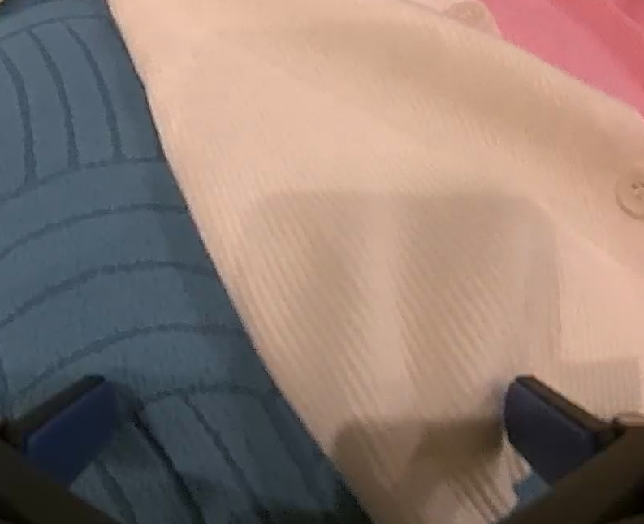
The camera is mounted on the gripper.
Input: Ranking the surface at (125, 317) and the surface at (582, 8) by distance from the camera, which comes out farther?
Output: the surface at (582, 8)
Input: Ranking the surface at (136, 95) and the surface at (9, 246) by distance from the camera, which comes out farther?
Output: the surface at (136, 95)
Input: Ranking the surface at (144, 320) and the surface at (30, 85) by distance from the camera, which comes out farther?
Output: the surface at (30, 85)
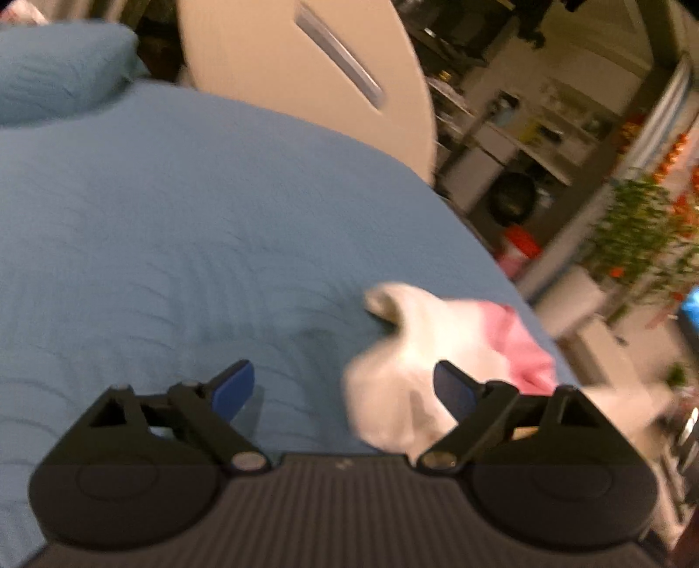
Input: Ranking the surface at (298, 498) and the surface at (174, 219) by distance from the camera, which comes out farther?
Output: the surface at (174, 219)
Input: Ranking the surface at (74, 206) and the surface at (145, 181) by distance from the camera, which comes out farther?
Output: the surface at (145, 181)
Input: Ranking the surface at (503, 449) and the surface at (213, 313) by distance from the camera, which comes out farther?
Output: the surface at (213, 313)
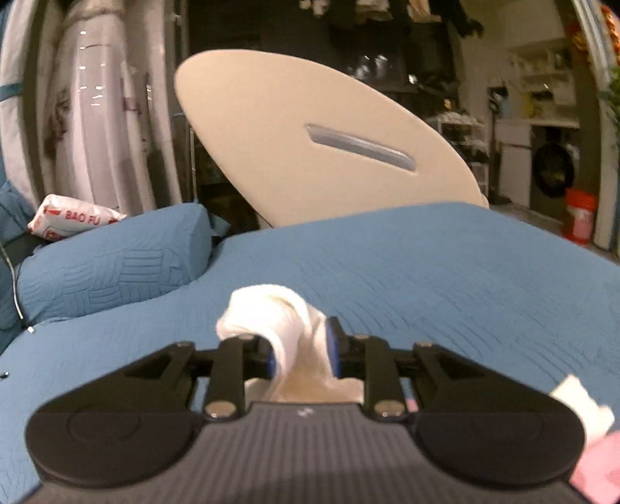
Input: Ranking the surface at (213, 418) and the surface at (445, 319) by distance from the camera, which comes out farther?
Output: the surface at (445, 319)
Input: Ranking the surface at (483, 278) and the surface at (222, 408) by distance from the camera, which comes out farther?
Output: the surface at (483, 278)
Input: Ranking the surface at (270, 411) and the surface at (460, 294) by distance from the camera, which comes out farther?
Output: the surface at (460, 294)
